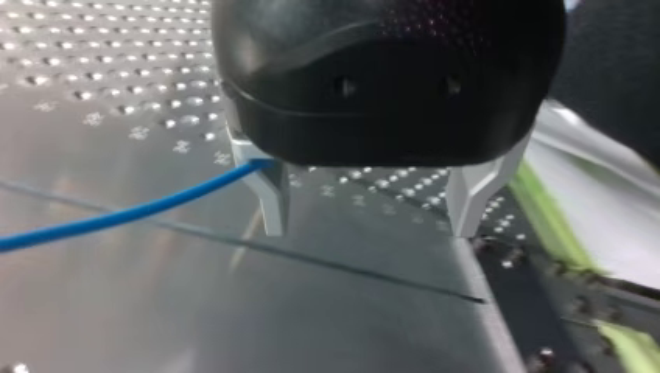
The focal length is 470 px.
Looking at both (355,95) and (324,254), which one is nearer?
(355,95)

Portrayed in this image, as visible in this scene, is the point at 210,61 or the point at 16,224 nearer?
the point at 16,224

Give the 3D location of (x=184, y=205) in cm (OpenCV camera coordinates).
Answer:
(-6.5, 0.2, 20.3)

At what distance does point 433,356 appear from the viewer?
0.673 ft

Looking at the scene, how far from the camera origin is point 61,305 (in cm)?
14.7

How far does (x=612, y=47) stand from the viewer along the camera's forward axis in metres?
0.765

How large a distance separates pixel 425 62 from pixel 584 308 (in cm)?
27.6

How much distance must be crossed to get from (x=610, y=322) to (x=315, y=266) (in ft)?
0.677

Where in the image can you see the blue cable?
(117, 218)

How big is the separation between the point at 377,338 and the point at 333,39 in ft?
0.495

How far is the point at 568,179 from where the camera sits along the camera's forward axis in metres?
0.478

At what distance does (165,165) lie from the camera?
0.216m

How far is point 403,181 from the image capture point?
0.309 metres

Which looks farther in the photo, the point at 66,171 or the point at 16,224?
the point at 66,171

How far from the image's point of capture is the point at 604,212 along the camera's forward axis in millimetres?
455

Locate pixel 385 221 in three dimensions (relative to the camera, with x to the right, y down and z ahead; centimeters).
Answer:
(2.8, 1.1, 26.5)

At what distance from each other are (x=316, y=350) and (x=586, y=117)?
78.4cm

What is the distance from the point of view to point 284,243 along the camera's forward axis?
0.702ft
